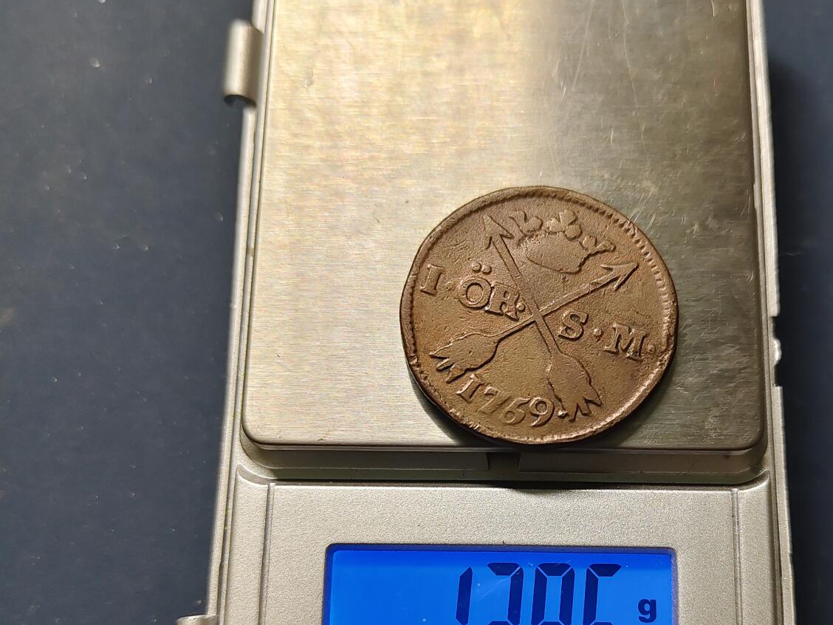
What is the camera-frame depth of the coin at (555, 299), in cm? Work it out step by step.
Edges: (400, 314), (677, 314)
Physical size across the view: about 3.1 cm
Apparent size = 677 - 400 = 277 px
Focal length: about 920 px
Depth = focal length * physical size / apparent size = 920 * 3.1 / 277 = 10.3 cm
